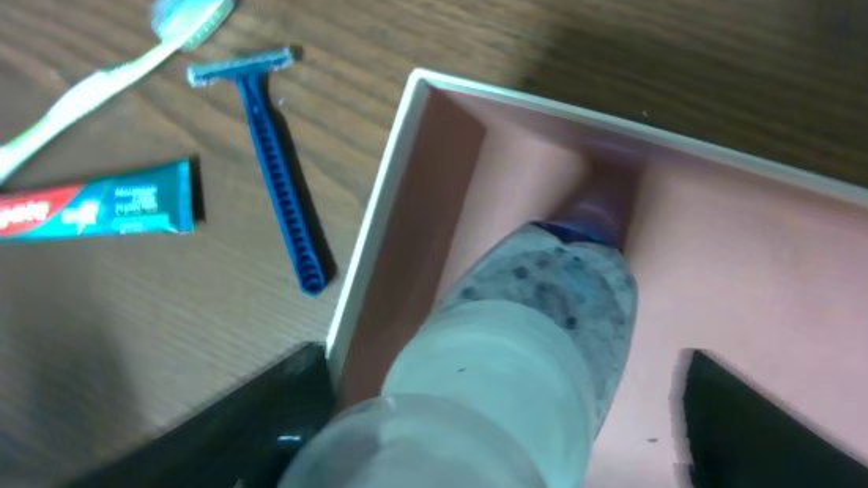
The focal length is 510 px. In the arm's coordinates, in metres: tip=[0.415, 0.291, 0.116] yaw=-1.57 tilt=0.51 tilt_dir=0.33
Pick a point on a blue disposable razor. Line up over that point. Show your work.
Blue disposable razor: at (246, 70)
Going straight down, the gripper lands at: (498, 389)
Gap right in the image ≈ -0.139 m
Gap up in the image ≈ 0.102 m
Image right, in the arm's axes = (cos(yaw), sin(yaw)) = (cos(-1.57), sin(-1.57)) = (0.001, -1.000)
Image up, in the arm's axes = (-sin(yaw), cos(yaw)) = (1.000, 0.001)
Move = gap right × image right + gap up × image up = -0.139 × (0.001, -1.000) + 0.102 × (1.000, 0.001) = (0.102, 0.139) m
New position = tip + move = (0.415, 0.291) + (0.102, 0.139) = (0.517, 0.430) m
Length of the move = √(0.102² + 0.139²) = 0.172 m
Already lined up (within 0.02 m)? 0.172 ≥ 0.02, so no
